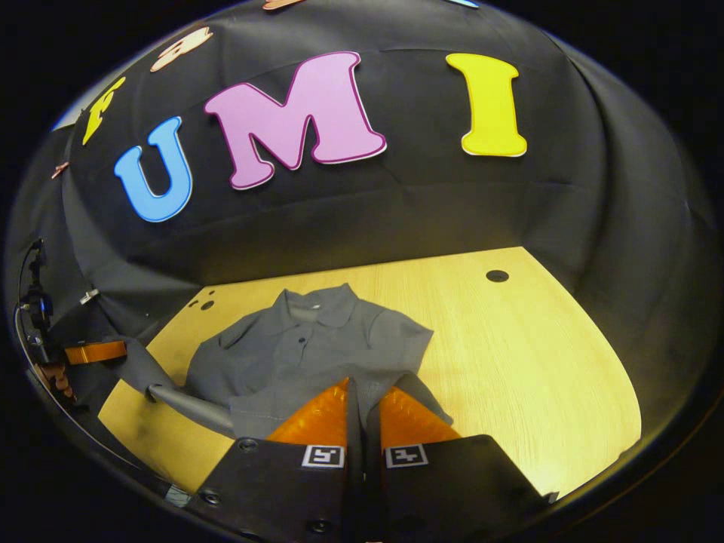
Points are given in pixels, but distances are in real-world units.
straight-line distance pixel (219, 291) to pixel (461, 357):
79.4 cm.
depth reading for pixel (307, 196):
51.2 cm.
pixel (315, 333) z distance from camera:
46.3 cm.
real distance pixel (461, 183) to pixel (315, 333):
47.6 cm.
